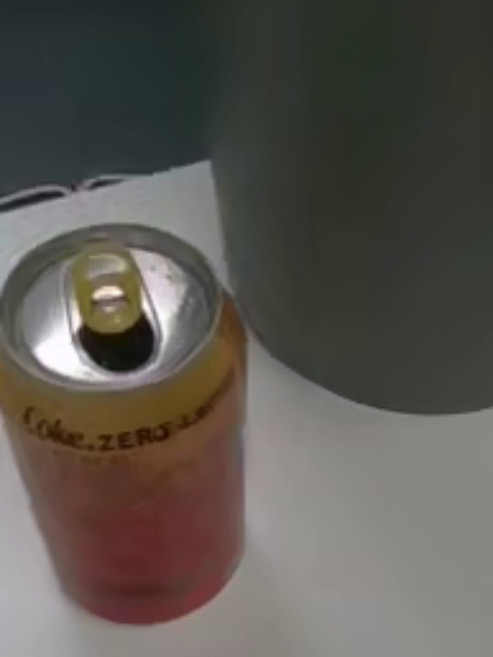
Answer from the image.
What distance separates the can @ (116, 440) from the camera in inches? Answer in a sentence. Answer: The can @ (116, 440) sits about 9.2 in away.
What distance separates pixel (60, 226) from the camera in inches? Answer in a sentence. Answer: Pixel (60, 226) sits about 17.0 in away.
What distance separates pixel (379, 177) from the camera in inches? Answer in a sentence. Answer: Pixel (379, 177) sits about 11.3 in away.
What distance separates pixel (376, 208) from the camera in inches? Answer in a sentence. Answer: Pixel (376, 208) sits about 11.7 in away.
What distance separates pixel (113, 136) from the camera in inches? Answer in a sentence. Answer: Pixel (113, 136) sits about 61.6 in away.
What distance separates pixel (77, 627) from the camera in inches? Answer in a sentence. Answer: Pixel (77, 627) sits about 12.6 in away.
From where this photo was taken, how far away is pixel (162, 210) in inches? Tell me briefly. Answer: About 17.1 in.
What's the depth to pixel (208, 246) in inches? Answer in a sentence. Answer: The camera is 16.6 in from pixel (208, 246).
